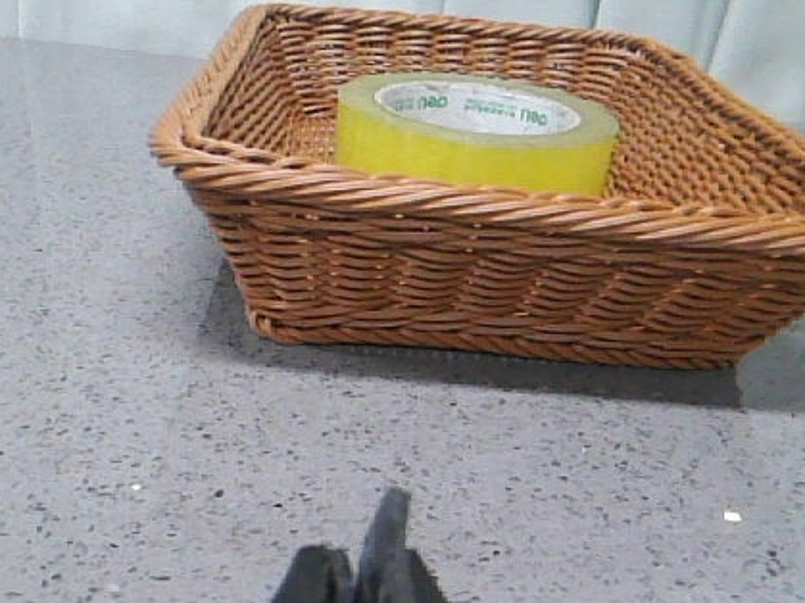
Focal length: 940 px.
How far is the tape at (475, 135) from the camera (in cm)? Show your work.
Actual span ≈ 10.5 cm
Opposite edges: (337, 116), (614, 144)
Span in the image = √((614 - 337)² + (144 - 116)²) = 278 px
Distance from the camera = focal length · actual span / span in the image = 940 · 10.5 / 278 = 35.5 cm
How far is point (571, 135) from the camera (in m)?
0.349
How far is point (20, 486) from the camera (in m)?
0.237
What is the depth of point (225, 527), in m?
0.232
